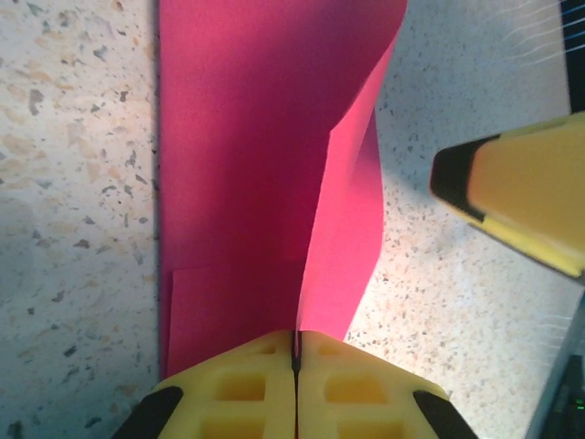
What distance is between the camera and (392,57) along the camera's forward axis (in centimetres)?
16.5

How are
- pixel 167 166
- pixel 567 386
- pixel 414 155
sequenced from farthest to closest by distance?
pixel 567 386 > pixel 414 155 > pixel 167 166

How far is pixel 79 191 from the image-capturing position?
0.242 feet

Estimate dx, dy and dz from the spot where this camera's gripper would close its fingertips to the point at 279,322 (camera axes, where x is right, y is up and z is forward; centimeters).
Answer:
(-0.5, 0.4, 1.0)

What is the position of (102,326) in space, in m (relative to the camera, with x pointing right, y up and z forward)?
(-0.040, -0.023, 0.075)

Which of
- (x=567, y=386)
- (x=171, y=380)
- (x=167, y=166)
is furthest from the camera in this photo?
(x=567, y=386)

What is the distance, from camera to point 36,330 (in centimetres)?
6.7

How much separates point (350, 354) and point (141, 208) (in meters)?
0.057

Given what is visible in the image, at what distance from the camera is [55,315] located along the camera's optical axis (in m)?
0.069

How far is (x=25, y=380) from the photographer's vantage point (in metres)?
0.066

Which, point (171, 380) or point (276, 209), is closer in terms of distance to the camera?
point (171, 380)

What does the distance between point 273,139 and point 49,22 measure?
0.193 feet

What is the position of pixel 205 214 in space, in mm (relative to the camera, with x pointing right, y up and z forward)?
(-23, 1, 92)

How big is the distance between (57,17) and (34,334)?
63 millimetres

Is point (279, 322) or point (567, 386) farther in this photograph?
point (567, 386)

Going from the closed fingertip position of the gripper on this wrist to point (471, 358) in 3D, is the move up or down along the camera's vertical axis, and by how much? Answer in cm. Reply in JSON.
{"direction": "down", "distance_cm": 4.9}

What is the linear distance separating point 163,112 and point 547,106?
456mm

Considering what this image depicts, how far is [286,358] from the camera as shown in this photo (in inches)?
2.89

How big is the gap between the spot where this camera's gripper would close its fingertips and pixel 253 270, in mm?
24

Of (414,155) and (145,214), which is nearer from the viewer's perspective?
(145,214)

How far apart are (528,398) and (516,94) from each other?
0.257 m

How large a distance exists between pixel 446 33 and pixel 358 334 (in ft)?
0.606

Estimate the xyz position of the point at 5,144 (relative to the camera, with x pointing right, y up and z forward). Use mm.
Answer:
(-53, 14, 65)

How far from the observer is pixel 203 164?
0.304 ft

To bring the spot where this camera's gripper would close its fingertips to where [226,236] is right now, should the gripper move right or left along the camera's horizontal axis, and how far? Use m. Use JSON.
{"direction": "left", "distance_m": 0.019}

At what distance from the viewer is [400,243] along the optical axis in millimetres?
161

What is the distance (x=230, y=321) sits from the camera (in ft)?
0.309
